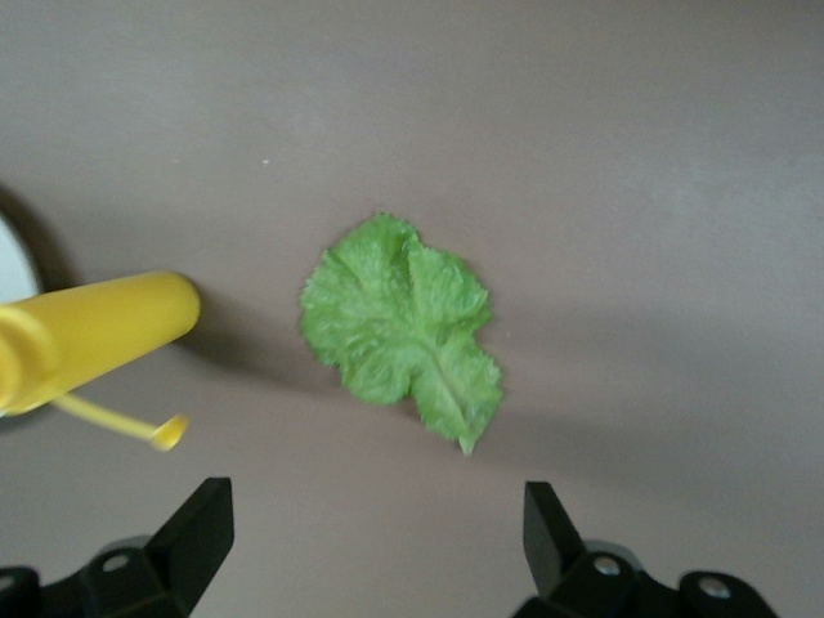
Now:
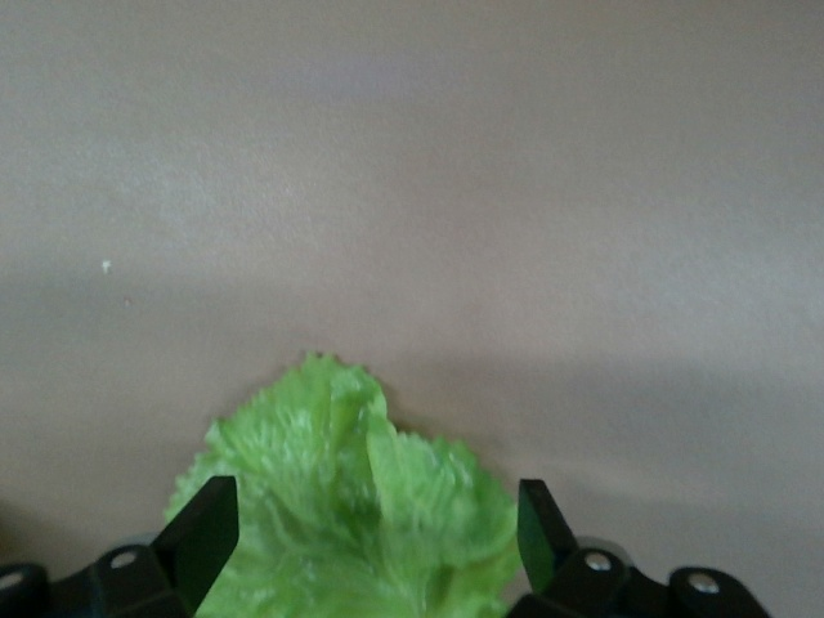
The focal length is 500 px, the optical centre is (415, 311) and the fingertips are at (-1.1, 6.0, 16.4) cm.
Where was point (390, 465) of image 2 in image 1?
[420, 265]
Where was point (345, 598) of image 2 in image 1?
[395, 340]
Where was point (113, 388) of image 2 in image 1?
[270, 228]
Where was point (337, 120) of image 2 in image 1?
[391, 81]
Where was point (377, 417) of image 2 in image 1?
[414, 243]
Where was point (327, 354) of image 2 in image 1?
[386, 213]
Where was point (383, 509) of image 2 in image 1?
[415, 289]
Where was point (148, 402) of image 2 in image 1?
[289, 237]
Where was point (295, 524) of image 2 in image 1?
[370, 300]
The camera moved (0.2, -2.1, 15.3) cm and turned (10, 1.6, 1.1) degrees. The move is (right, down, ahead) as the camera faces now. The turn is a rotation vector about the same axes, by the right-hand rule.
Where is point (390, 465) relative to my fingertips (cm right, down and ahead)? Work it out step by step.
Same point in image 1: (420, 265)
Lens distortion: small
Without the rotation = (420, 265) rotated by (-10, -1.6, -1.1) degrees = (406, 353)
Shift in y = 353 - 465 = -112 px
Pixels from centre = 353 - 311 = 42 px
Depth = (focal length * move down - pixels from centre * move ahead) / shift = (500 * (-2.1) - 42 * 15.3) / (-112) = (-1050 - 642.6) / (-112) = -1692.6 / (-112) = 15.1 cm
Right of the camera = (x - centre x) * depth / focal length = (390 - 415) * 15.1 / 500 = -0.8 cm
Down from the camera = (y - centre y) * depth / focal length = (465 - 311) * 15.1 / 500 = 4.7 cm
Offset = (right, down, depth) - fingertips = (-0.8, 4.7, 15.1) - (-1.1, 6.0, 16.4) = (0.3, -1.3, -1.3) cm
Between the fingers? maybe
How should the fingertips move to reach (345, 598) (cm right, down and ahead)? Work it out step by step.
Same point in image 1: (395, 340)
Lens distortion: small
Without the rotation = (395, 340) rotated by (-10, -1.6, -1.1) degrees = (382, 430)
Shift in y = 430 - 598 = -168 px
Pixels from centre = 430 - 311 = 119 px
Depth = (focal length * move down - pixels from centre * move ahead) / shift = (500 * (-2.1) - 119 * 15.3) / (-168) = (-1050 - 1820.7) / (-168) = -2870.7 / (-168) = 17.1 cm
Right of the camera = (x - centre x) * depth / focal length = (345 - 415) * 17.1 / 500 = -2.4 cm
Down from the camera = (y - centre y) * depth / focal length = (598 - 311) * 17.1 / 500 = 9.8 cm
Offset = (right, down, depth) - fingertips = (-2.4, 9.8, 17.1) - (-1.1, 6.0, 16.4) = (-1.3, 3.8, 0.7) cm
Between the fingers? no
